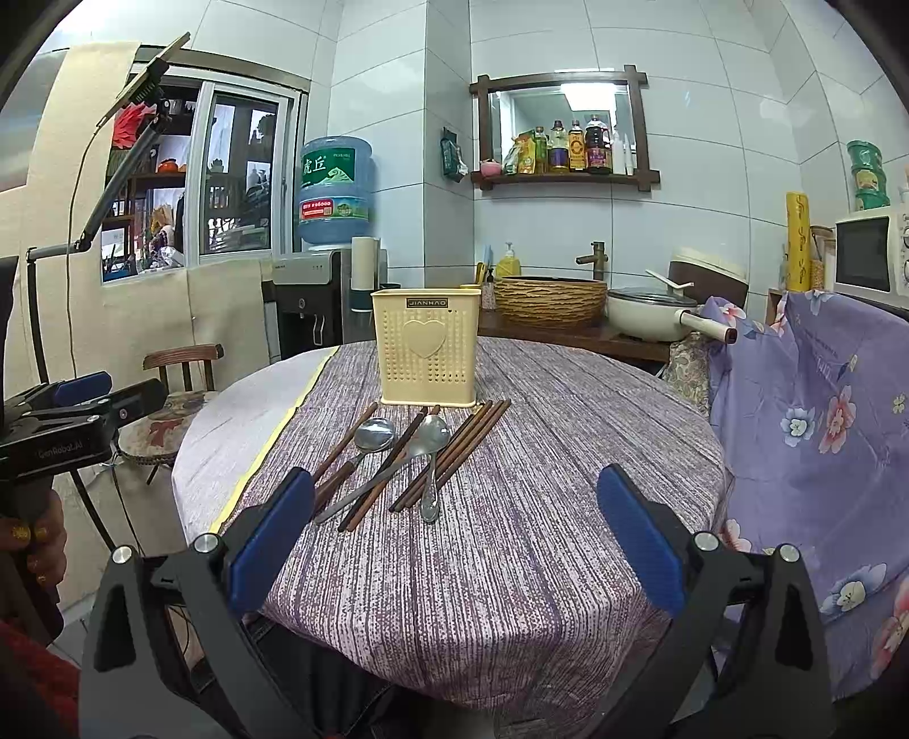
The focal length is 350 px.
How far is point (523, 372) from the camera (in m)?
0.617
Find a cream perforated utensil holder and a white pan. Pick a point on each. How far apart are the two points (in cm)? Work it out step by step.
Cream perforated utensil holder: pixel (424, 329), depth: about 44.2 cm
White pan: pixel (651, 316), depth: about 79.6 cm
Difference across the image: about 55.8 cm
Depth difference = 79.6 - 44.2 = 35.4 cm
Distance = sqrt(difference across the image^2 + depth difference^2) = sqrt(55.8^2 + 35.4^2) = 66.1 cm
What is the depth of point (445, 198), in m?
1.198
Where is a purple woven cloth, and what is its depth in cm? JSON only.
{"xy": [512, 606], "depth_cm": 17.4}
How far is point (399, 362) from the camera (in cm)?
46.4
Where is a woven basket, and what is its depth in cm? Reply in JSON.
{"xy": [538, 301], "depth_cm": 97.5}
